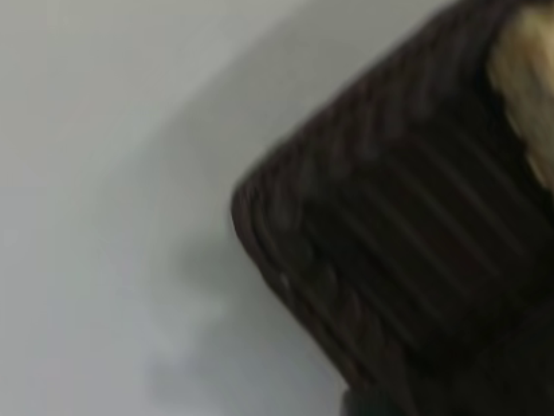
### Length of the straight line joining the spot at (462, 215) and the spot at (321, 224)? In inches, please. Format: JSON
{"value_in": 3.3}

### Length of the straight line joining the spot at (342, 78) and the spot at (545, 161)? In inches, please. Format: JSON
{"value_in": 5.0}

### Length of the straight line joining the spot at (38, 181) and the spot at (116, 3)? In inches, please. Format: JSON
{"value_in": 4.7}

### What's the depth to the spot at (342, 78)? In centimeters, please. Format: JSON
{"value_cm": 51.0}

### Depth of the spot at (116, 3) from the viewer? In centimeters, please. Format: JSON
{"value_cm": 51.2}

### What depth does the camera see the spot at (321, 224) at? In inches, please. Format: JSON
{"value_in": 19.5}

